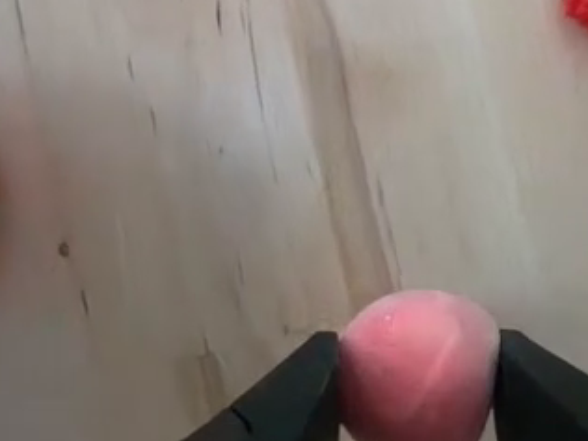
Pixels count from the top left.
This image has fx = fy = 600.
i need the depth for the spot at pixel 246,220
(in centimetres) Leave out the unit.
13.5
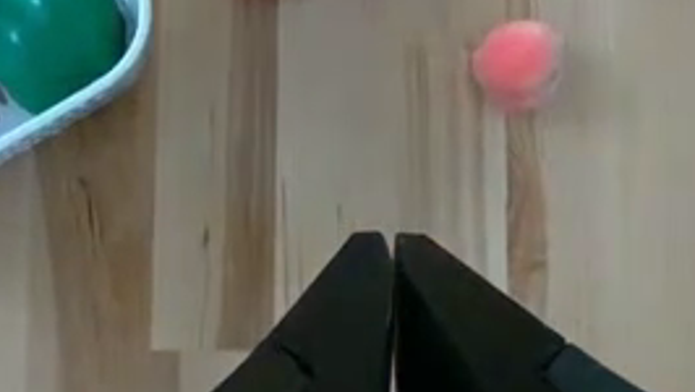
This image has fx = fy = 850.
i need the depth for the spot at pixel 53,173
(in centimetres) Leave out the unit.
30.4
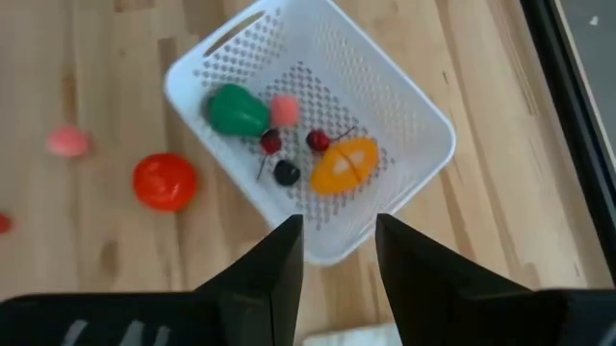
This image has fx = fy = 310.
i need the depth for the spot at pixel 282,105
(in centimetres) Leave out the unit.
29.4
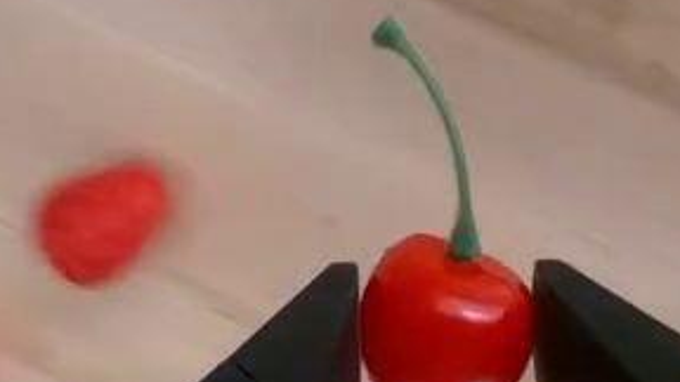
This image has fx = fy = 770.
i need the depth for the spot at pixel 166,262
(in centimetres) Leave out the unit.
17.8
